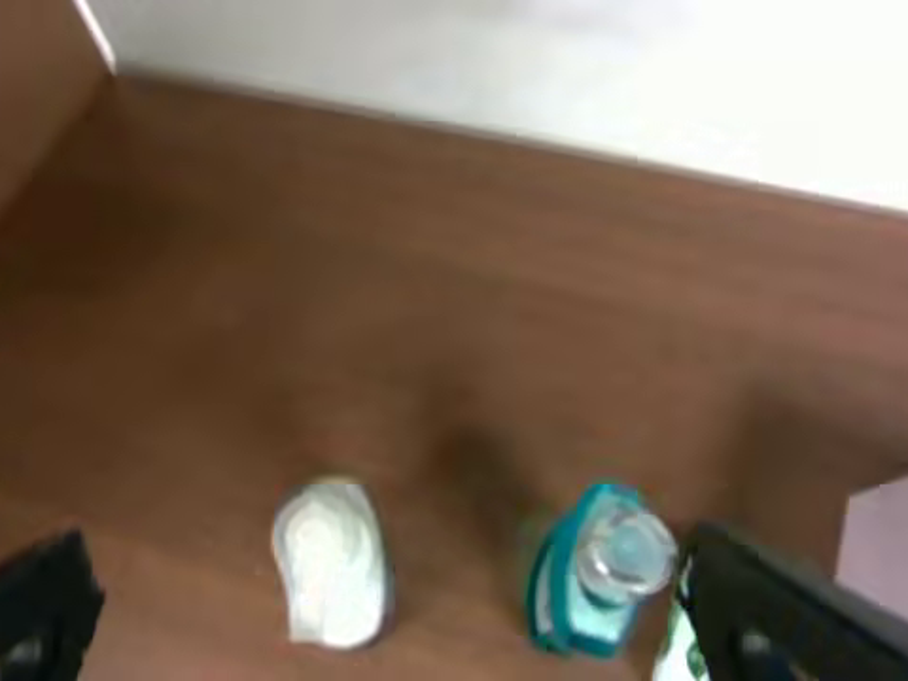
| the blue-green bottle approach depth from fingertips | 10 cm. |
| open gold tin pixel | No open gold tin in view. |
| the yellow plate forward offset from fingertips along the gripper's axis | Not visible. |
